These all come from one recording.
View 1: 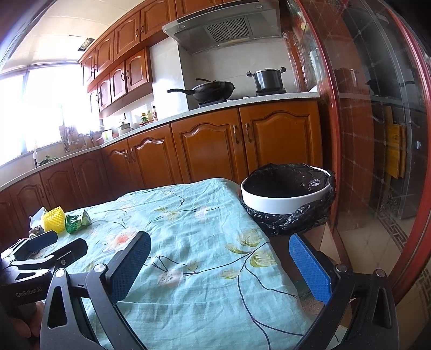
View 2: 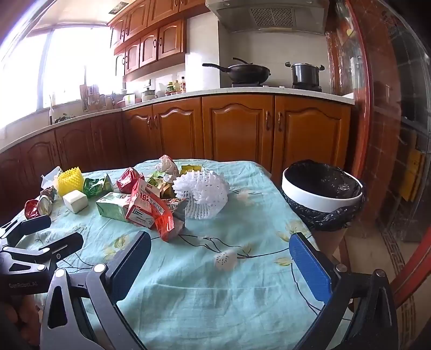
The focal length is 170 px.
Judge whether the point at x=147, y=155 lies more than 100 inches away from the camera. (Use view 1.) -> no
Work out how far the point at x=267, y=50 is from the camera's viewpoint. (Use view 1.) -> 42.7 inches
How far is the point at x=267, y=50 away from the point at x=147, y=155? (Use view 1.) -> 55.1 inches
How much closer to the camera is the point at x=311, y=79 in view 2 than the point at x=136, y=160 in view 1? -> 16.1 inches
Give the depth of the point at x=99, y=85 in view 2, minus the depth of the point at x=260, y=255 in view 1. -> 45.5 inches
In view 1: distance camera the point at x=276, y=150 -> 34.8 inches
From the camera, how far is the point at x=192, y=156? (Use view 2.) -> 46.4 inches
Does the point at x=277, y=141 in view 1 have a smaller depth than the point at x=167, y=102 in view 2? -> yes
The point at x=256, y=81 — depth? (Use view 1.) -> 39.0 inches
